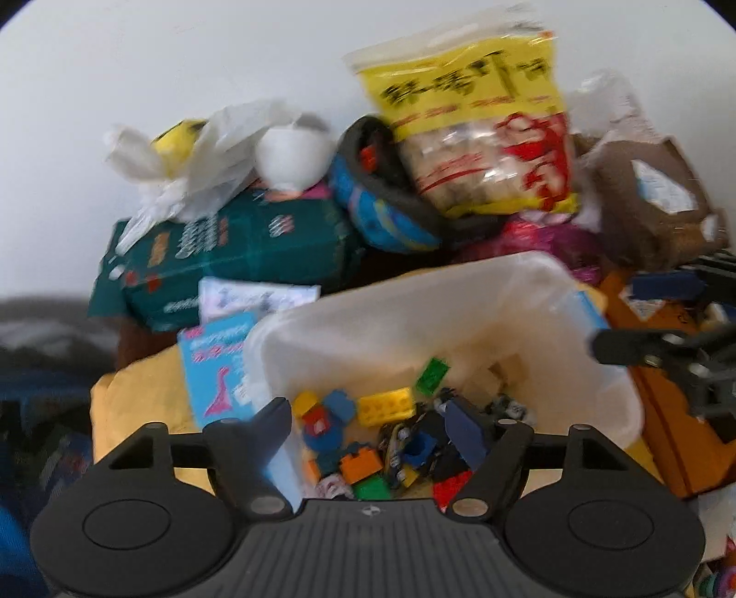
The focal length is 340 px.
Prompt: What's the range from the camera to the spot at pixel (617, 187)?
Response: 30.6 cm

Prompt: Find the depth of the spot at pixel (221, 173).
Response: 32.7 cm

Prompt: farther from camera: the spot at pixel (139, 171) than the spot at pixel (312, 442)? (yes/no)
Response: no

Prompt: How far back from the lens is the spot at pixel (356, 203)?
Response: 36.9 cm

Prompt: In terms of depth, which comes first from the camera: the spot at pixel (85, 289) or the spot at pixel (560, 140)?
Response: the spot at pixel (560, 140)

